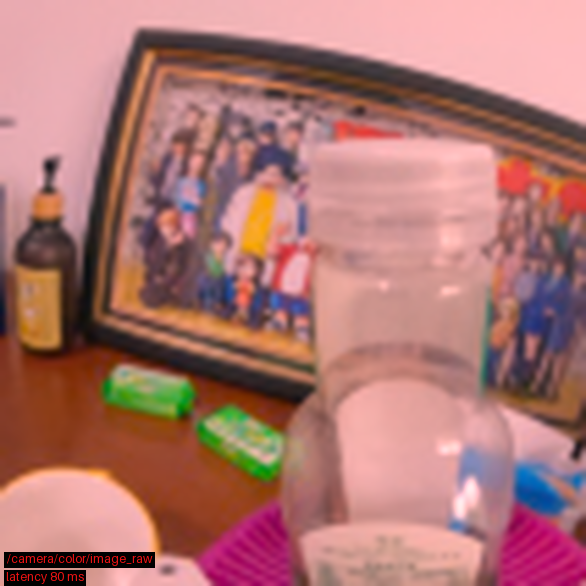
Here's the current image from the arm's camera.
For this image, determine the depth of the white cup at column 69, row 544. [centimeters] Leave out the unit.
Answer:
23
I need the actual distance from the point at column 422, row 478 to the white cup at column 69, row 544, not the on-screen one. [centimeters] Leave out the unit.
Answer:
24
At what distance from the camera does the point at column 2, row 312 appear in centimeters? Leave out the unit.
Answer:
49
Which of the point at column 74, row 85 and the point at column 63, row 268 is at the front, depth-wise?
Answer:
point at column 63, row 268
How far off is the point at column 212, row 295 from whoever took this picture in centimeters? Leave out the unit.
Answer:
49
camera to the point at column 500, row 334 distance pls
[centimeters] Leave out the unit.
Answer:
45
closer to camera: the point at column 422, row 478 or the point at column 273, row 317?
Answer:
point at column 422, row 478
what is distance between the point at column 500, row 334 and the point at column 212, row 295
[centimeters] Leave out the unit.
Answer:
29
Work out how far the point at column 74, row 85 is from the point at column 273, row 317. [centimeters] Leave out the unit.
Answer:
40
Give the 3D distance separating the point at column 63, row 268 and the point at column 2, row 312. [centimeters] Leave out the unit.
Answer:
12
